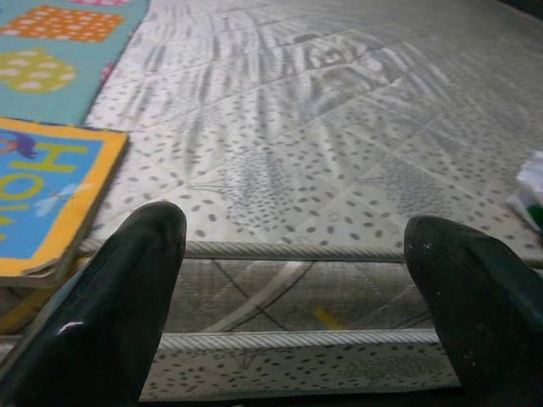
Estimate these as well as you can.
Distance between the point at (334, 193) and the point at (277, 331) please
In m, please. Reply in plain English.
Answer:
The point at (334, 193) and the point at (277, 331) sit about 0.128 m from each other.
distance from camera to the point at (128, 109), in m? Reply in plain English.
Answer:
The distance from the camera to the point at (128, 109) is 0.366 m.
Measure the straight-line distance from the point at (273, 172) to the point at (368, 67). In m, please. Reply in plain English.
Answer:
Measured point to point, the point at (273, 172) and the point at (368, 67) are 0.359 m apart.
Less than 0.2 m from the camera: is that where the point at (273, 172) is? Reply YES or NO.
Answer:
NO
